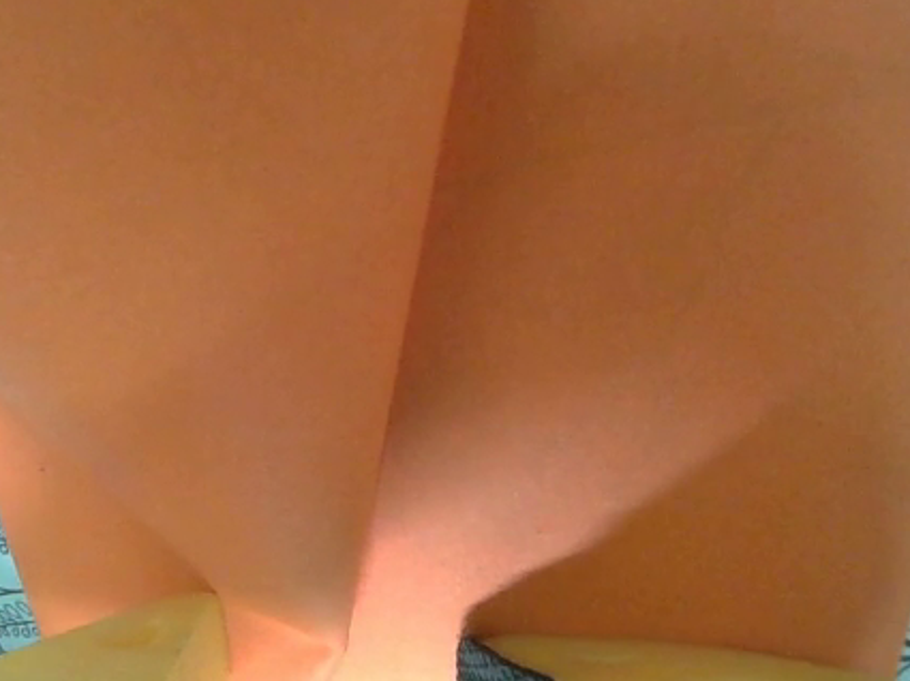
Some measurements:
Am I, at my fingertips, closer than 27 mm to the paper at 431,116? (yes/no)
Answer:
no
